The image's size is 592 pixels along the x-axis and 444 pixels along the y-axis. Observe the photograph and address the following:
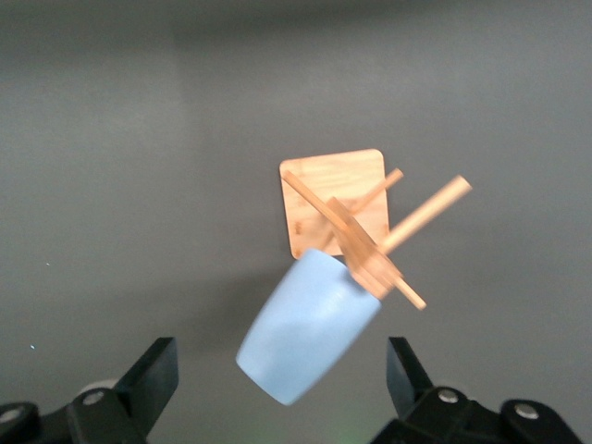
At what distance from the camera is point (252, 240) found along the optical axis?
23.42 inches

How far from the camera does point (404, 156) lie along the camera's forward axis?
57.5 centimetres

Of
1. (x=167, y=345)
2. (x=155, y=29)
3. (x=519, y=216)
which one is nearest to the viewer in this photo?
(x=167, y=345)

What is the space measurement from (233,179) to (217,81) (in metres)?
0.152

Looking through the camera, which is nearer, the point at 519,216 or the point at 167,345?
the point at 167,345

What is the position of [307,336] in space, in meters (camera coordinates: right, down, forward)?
(0.006, 0.081, 0.258)

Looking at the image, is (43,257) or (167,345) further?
(43,257)

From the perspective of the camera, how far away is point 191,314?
61.5 centimetres

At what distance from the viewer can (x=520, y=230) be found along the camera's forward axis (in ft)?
1.962

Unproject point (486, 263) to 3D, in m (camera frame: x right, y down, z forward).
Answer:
(0.320, 0.068, 0.608)

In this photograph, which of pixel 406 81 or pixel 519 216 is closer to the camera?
pixel 406 81

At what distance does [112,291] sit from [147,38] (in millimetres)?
413

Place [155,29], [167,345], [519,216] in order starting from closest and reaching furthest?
[167,345] → [155,29] → [519,216]

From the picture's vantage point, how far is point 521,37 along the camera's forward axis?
0.544m

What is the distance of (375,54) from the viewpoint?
0.546 metres

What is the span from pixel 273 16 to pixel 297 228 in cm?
32.6

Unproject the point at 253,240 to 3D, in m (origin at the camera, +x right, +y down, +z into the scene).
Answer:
(-0.074, 0.028, 0.595)

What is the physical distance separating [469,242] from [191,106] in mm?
505

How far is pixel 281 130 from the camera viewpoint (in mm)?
565

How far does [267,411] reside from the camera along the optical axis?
2.131 feet

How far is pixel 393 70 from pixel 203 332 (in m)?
0.534

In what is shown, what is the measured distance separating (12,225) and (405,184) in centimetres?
65.0

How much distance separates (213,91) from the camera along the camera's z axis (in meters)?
0.553
